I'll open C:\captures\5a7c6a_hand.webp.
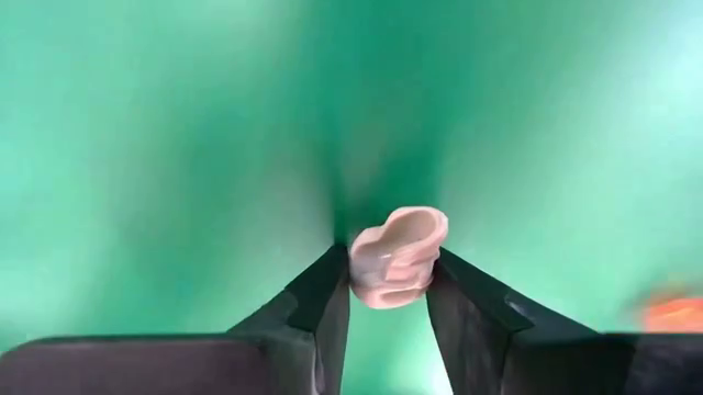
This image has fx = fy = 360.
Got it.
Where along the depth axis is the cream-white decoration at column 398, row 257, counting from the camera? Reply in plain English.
The cream-white decoration at column 398, row 257 sits 9.1cm from the camera.
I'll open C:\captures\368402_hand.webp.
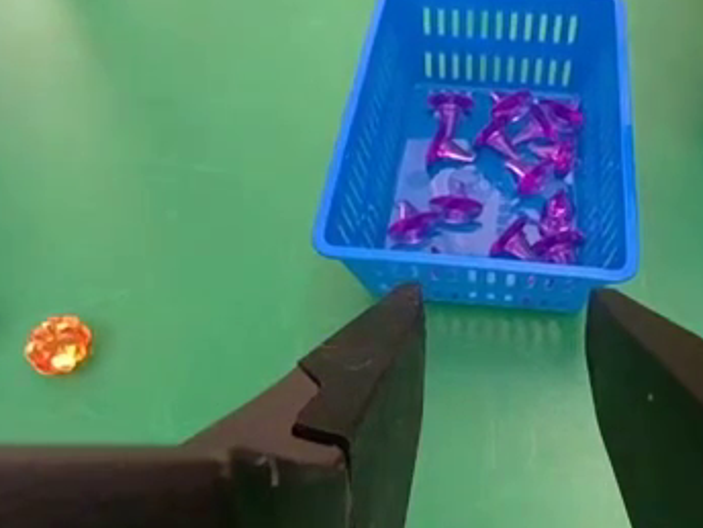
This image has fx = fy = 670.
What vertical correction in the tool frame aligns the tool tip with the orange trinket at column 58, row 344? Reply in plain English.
In the gripper's own frame, the orange trinket at column 58, row 344's up/down displacement from the approach line is 8.9cm down.
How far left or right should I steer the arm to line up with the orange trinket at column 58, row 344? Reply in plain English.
The lateral offset of the orange trinket at column 58, row 344 from the gripper fingertips is 16.4cm to the left.
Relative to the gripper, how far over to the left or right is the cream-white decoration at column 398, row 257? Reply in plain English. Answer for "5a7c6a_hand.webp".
Seen from the wrist camera, the cream-white decoration at column 398, row 257 is offset from the fingertips by 0.1cm to the right.
